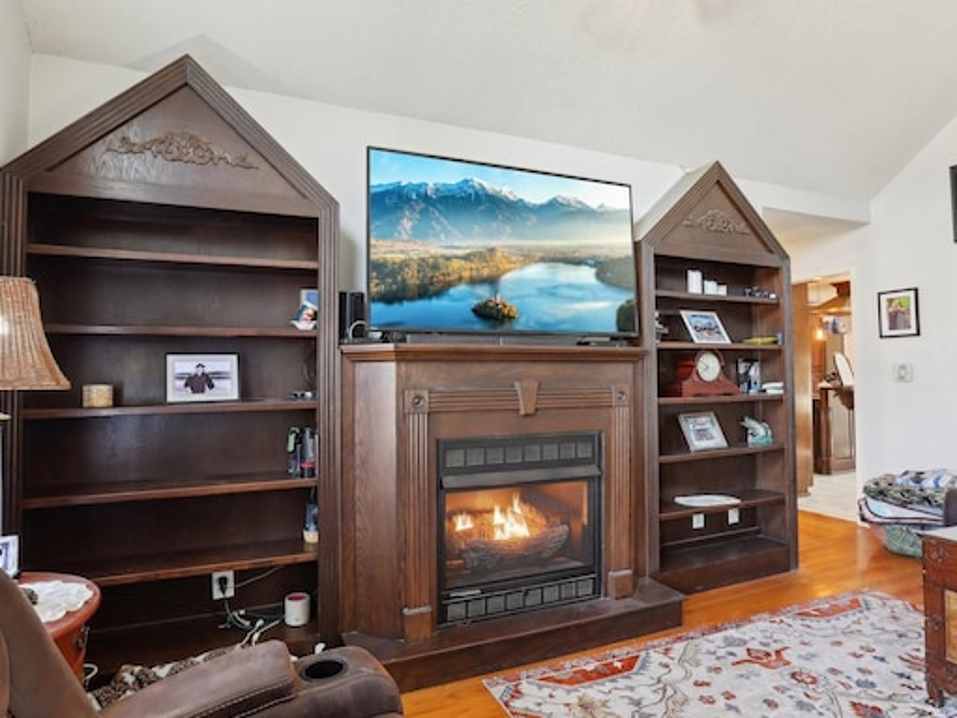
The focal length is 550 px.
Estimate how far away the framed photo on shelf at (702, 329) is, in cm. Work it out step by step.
Opposite edges: (679, 311), (731, 343)
Real size ~ 39.9 cm
Apparent size = sqrt((731 - 679)**2 + (343 - 311)**2) = 61 px
Depth = focal length * real size / apparent size = 550 * 39.9 / 61 = 359.8 cm
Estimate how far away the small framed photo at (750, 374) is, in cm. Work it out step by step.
Opposite edges: (749, 358), (749, 394)
Real size ~ 25.6 cm
Apparent size = 394 - 358 = 36 px
Depth = focal length * real size / apparent size = 550 * 25.6 / 36 = 391.1 cm
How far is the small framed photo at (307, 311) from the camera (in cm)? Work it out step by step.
Opposite edges: (309, 288), (303, 330)
Real size ~ 19.3 cm
Apparent size = sqrt((309 - 303)**2 + (330 - 288)**2) = 42 px
Depth = focal length * real size / apparent size = 550 * 19.3 / 42 = 252.7 cm
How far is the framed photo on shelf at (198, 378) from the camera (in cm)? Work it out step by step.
Opposite edges: (165, 378), (239, 378)
Real size ~ 33.7 cm
Apparent size = 239 - 165 = 74 px
Depth = focal length * real size / apparent size = 550 * 33.7 / 74 = 250.5 cm
